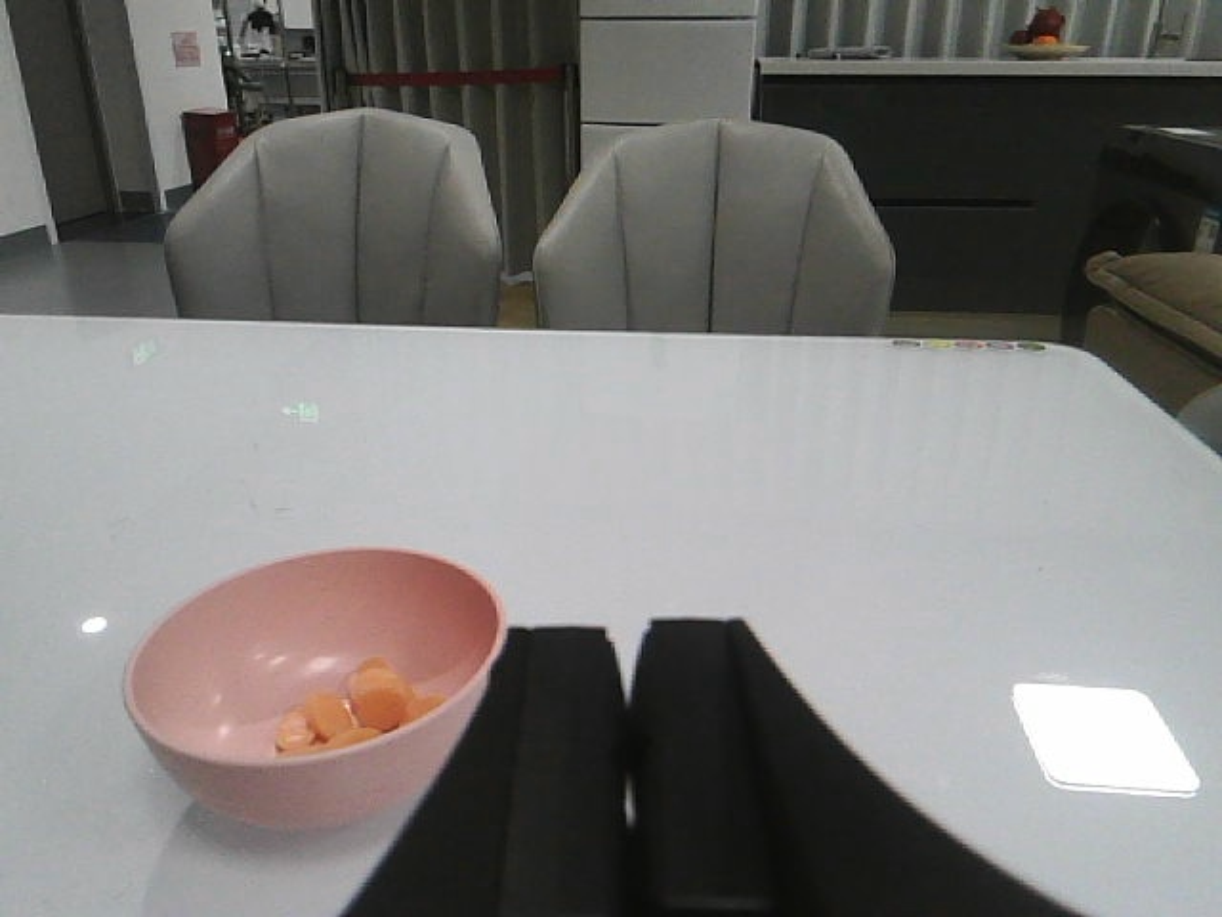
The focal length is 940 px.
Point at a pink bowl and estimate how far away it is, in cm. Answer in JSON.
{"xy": [277, 631], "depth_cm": 39.7}
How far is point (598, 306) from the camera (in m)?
1.292
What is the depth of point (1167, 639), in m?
0.455
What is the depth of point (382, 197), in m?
1.395
